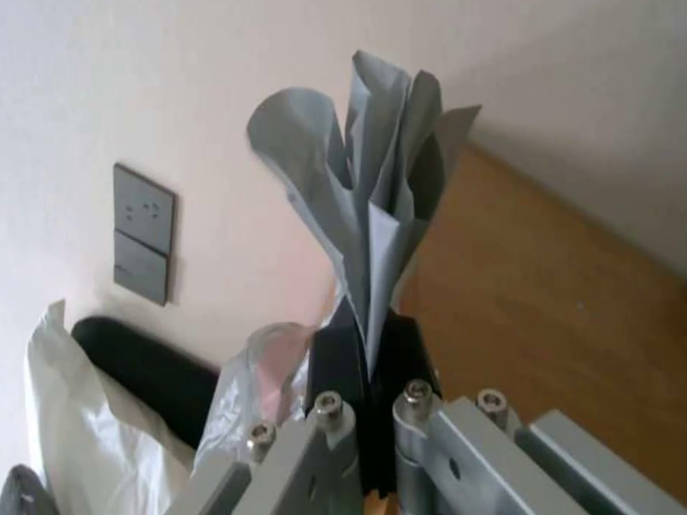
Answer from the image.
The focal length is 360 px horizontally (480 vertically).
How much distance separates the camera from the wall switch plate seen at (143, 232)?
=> Looks like 52.6 centimetres.
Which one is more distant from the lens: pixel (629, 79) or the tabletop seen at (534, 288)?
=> Farther: pixel (629, 79)
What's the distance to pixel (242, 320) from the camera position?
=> I'd estimate 57.6 centimetres.
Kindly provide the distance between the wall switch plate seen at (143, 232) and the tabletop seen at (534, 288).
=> roughly 51.1 centimetres
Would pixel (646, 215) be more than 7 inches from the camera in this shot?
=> Yes.
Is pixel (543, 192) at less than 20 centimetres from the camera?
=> No.
